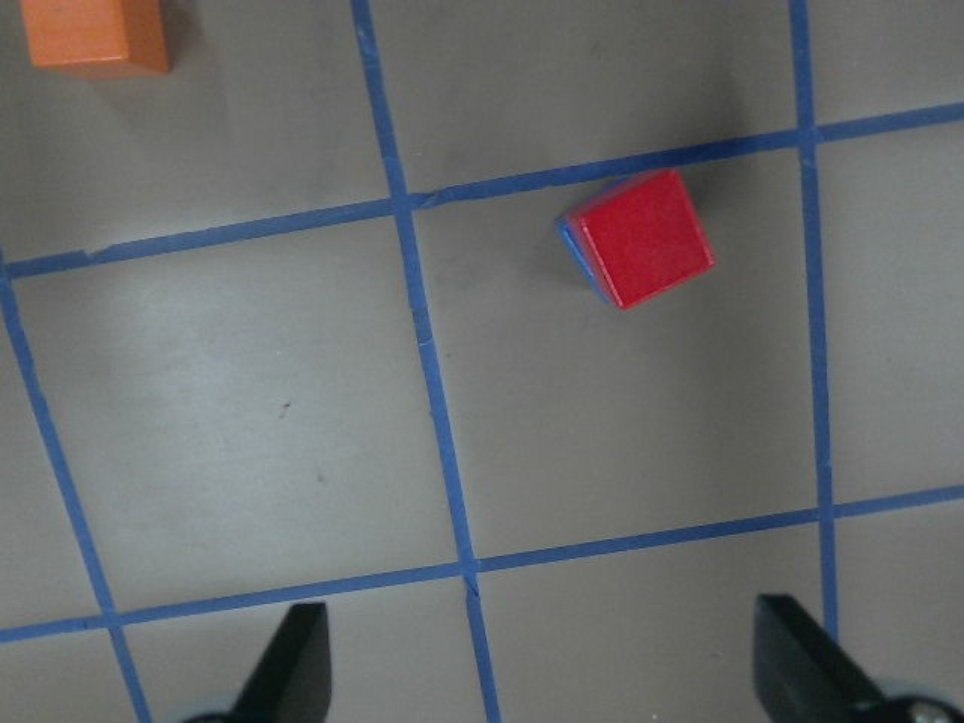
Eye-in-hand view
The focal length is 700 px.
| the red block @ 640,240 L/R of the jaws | right |
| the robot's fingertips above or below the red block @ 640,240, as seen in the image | below |
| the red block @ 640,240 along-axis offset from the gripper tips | 0.168 metres |
